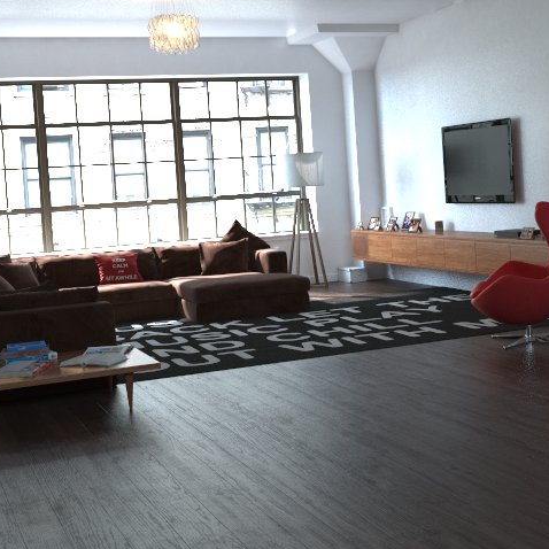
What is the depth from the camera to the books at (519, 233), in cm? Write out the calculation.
Opposite edges: (493, 233), (540, 233)
Actual size parallel to the image plane ≈ 43.6 cm
Size in the image = 540 - 493 = 47 px
Focal length ≈ 1020 px
Distance = focal length · actual size / size in the image = 1020 · 43.6 / 47 = 946.2 cm
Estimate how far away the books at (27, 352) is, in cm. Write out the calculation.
Opposite edges: (0, 352), (49, 352)
Actual size parallel to the image plane ≈ 30.0 cm
Size in the image = 49 - 0 = 49 px
Distance = focal length · actual size / size in the image = 1020 · 30.0 / 49 = 624.5 cm
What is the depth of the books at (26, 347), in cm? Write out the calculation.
Opposite edges: (6, 350), (47, 345)
Actual size parallel to the image plane ≈ 25.4 cm
Size in the image = √((47 - 6)² + (350 - 345)²) = 41 px
Distance = focal length · actual size / size in the image = 1020 · 25.4 / 41 = 631.9 cm
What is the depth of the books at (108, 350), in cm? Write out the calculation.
Opposite edges: (84, 352), (132, 348)
Actual size parallel to the image plane ≈ 30.3 cm
Size in the image = √((132 - 84)² + (352 - 348)²) = 48 px
Distance = focal length · actual size / size in the image = 1020 · 30.3 / 48 = 643.9 cm
